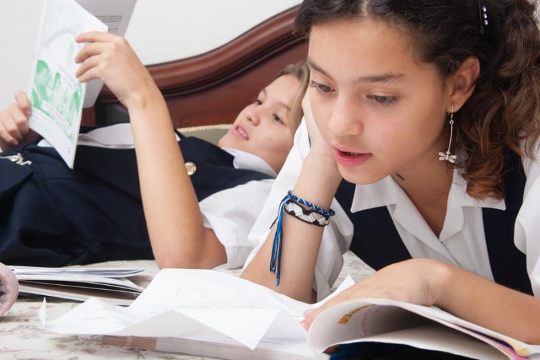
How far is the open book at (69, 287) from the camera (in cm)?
116.8
